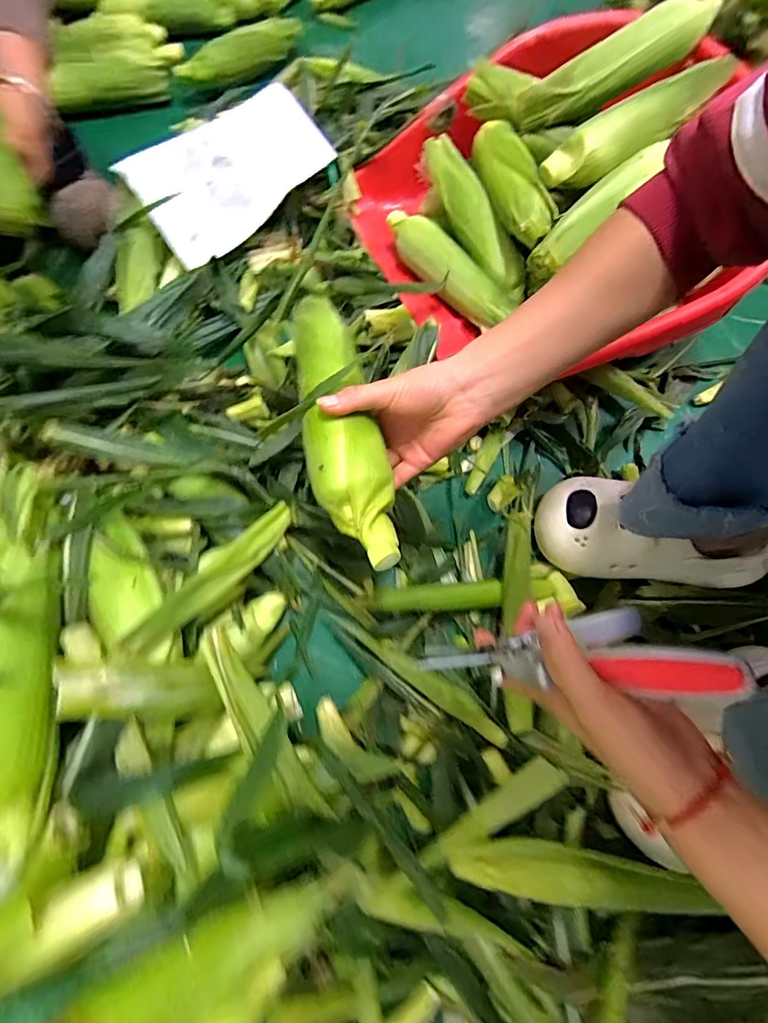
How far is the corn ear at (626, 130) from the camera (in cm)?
50.4
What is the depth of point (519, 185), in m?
0.52
